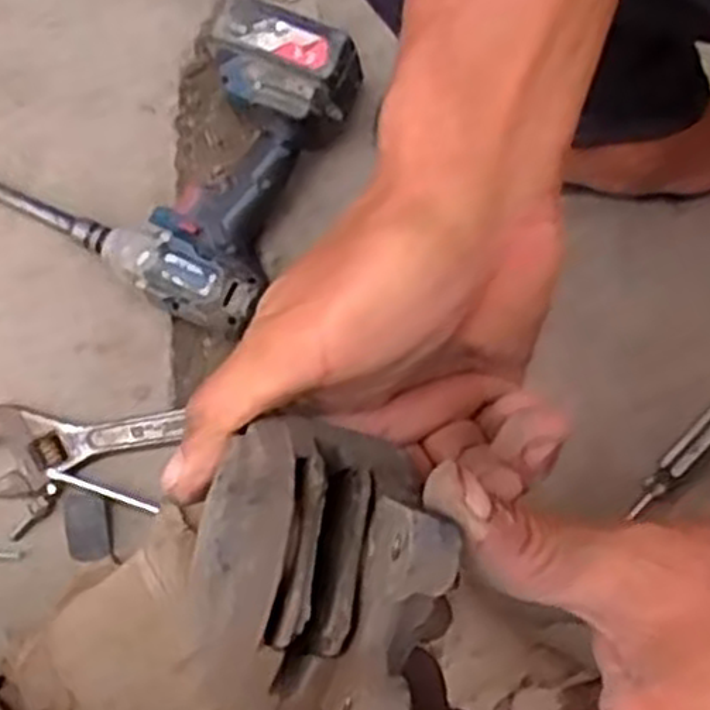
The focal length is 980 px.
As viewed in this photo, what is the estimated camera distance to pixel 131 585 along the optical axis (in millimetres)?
502

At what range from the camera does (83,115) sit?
821mm

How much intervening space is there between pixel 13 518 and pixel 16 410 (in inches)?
3.24

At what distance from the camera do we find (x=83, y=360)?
0.774 meters

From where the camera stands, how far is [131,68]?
2.714ft

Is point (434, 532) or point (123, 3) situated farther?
point (123, 3)

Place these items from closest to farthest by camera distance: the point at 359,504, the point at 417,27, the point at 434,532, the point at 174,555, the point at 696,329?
the point at 434,532 < the point at 359,504 < the point at 417,27 < the point at 174,555 < the point at 696,329

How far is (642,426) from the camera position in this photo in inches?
29.70

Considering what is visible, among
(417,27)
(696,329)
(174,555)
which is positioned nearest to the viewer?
(417,27)

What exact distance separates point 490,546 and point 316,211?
1.921ft

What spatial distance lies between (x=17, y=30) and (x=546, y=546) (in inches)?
29.51

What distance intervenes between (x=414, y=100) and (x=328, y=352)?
0.078 metres

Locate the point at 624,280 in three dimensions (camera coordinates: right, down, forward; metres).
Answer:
(0.213, -0.059, 0.770)

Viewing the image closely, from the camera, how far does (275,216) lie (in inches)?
31.23

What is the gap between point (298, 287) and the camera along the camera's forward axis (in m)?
0.285

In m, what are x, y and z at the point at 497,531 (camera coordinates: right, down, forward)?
(0.035, 0.044, 0.243)

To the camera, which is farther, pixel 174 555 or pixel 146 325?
pixel 146 325

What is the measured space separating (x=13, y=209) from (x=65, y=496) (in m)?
0.235

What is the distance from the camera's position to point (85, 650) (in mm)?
500

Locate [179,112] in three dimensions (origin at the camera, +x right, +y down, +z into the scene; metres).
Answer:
(-0.146, -0.202, 0.819)

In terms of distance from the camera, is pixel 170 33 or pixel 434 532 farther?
pixel 170 33

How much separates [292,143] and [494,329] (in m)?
0.477

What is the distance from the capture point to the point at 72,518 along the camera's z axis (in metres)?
0.738
